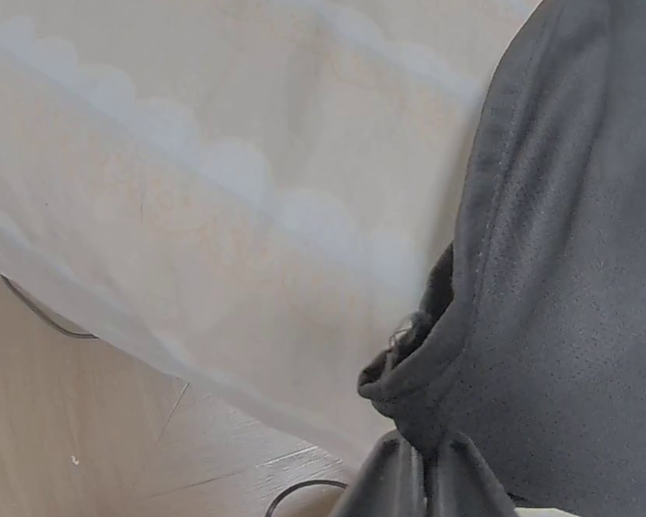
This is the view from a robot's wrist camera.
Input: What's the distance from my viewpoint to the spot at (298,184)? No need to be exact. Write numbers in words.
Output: One hundred twenty-five millimetres.
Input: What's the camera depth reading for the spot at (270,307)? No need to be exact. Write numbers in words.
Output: One hundred twenty-three millimetres.
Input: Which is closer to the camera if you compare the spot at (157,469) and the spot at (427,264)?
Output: The spot at (427,264).
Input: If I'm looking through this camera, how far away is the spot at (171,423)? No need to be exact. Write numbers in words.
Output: Four hundred ninety-nine millimetres.
